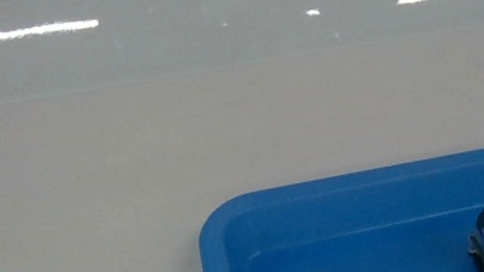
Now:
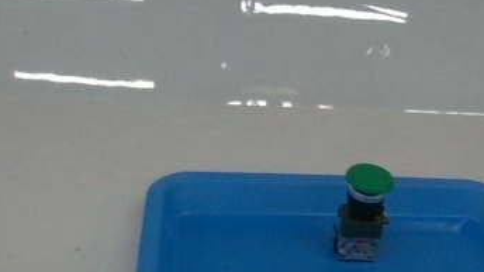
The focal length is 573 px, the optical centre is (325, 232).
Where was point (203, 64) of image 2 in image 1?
[215, 11]
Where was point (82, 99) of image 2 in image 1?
[67, 90]
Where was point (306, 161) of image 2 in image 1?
[386, 128]
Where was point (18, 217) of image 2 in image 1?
out of view
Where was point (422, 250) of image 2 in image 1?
out of view
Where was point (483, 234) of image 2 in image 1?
out of view
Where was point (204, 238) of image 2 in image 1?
out of view
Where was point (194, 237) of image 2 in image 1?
out of view
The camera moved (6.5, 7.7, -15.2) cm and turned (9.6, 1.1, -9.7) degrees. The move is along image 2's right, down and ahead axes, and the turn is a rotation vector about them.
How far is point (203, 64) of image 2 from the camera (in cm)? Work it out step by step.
Match in image 1: (215, 11)
Lens distortion: small
With the camera's turn undone = (215, 11) rotated by (-9.6, -1.1, 9.7) degrees = (239, 99)
Parallax in x = 239 − 203 = 36 px
Pixels from centre = 239 − 325 = -86 px
Depth = (focal length × move right − pixels from centre × move ahead) ÷ parallax = (573 × 6.5 − (-86) × (-15.2)) ÷ 36 = (3724.5 − 1307.2) ÷ 36 = 2417.3 ÷ 36 = 67.1 cm
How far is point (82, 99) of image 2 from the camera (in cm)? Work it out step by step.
Match in image 1: (67, 90)
Lens distortion: small
With the camera's turn undone = (67, 90) rotated by (-9.6, -1.1, 9.7) degrees = (81, 147)
Parallax in y = 147 − 99 = 48 px
Pixels from centre = 147 − 232 = -85 px
Depth = (focal length × move down − pixels from centre × move ahead) ÷ parallax = (573 × 7.7 − (-85) × (-15.2)) ÷ 48 = (4412.1 − 1292) ÷ 48 = 3120.1 ÷ 48 = 65.0 cm
